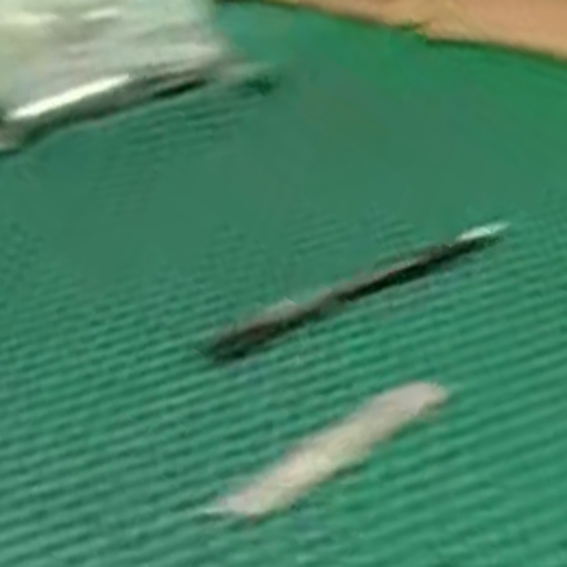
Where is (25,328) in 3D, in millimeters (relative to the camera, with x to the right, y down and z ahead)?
(-141, 25, 701)

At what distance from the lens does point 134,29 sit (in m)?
0.85

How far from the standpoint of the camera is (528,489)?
1.464ft

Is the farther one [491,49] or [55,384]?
[491,49]

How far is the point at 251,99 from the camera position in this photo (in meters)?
0.78

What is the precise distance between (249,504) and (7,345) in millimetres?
278

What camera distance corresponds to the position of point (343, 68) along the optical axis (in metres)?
0.78

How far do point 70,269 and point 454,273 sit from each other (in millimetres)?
243

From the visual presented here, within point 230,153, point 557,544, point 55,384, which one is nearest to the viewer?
point 557,544

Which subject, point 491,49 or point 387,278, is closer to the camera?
point 387,278

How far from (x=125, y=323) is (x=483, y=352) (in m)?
0.26

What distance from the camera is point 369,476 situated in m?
0.46

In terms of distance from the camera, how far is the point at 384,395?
0.49 meters

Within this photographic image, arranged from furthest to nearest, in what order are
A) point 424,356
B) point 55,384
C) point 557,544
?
point 55,384 > point 424,356 > point 557,544

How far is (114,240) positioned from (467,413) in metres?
0.30

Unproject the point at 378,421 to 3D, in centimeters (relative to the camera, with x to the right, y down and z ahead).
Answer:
(3.6, 5.2, 48.1)

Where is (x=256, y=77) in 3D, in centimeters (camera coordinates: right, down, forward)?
(-1.6, -12.4, 78.4)

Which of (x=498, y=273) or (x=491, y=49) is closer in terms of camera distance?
(x=498, y=273)

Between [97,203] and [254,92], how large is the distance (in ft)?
0.40

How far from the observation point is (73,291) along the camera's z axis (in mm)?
714

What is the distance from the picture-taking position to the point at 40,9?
0.77 meters

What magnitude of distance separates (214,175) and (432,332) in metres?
0.26

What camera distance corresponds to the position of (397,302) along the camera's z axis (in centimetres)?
55.4
